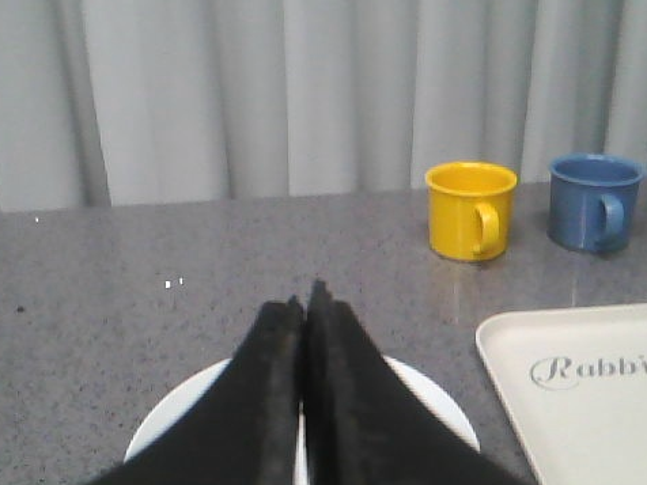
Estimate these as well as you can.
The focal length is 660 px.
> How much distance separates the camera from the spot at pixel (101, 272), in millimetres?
599
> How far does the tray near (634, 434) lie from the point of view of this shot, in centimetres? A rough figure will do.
39
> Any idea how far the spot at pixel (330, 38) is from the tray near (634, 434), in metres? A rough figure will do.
0.46
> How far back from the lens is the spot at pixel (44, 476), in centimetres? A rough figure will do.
38
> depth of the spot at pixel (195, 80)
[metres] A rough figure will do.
0.69
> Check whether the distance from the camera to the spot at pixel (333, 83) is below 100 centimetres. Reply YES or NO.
YES
